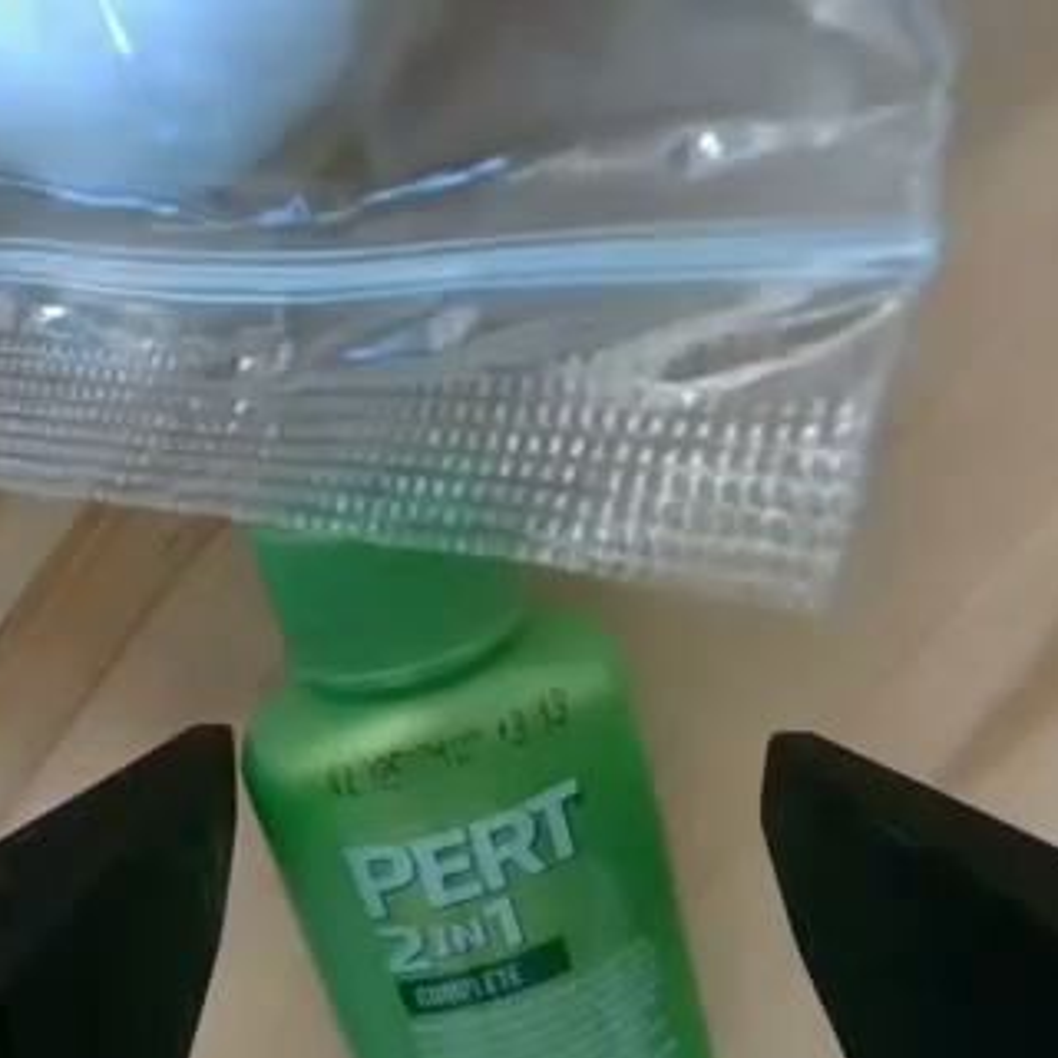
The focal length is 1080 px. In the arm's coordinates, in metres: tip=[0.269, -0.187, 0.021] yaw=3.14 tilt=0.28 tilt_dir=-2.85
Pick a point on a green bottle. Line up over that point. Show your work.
Green bottle: pixel (454, 877)
Spot straight below the gripper: (497, 792)
Error right in the image ≈ -0.010 m
Error up in the image ≈ 0.000 m
Image right, in the arm's axes = (cos(yaw), sin(yaw)) = (cos(3.14), sin(3.14)) = (-1.000, 0.002)
Image up, in the arm's axes = (-sin(yaw), cos(yaw)) = (-0.002, -1.000)
Move = error right × image right + error up × image up = -0.010 × (-1.000, 0.002) + 0.000 × (-0.002, -1.000) = (0.010, 0.000) m
Target = tip + move = (0.269, -0.187) + (0.010, 0.000) = (0.279, -0.187) m
Distance to move = √(0.010² + 0.000²) = 0.010 m
Lined up before moving (within 0.02 m)? 0.010 < 0.02, so yes
